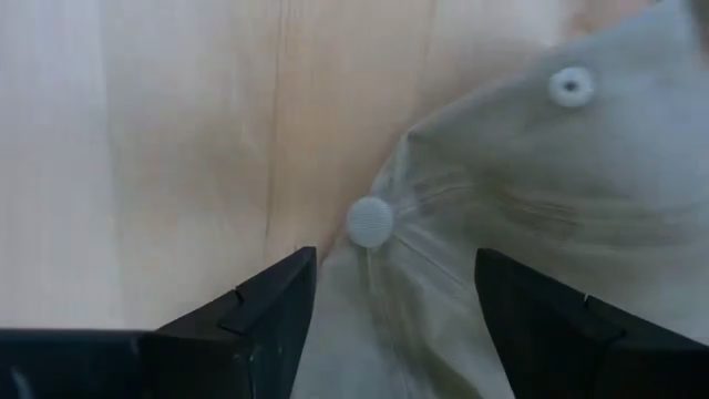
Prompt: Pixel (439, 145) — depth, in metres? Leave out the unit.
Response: 0.117

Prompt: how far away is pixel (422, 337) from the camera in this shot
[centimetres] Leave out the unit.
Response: 13.0

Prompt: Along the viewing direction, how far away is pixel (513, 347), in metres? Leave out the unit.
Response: 0.082

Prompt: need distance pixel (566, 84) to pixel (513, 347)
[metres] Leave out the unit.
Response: 0.067

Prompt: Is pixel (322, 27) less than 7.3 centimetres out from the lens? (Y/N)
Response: N

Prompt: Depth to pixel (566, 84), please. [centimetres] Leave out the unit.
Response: 9.1

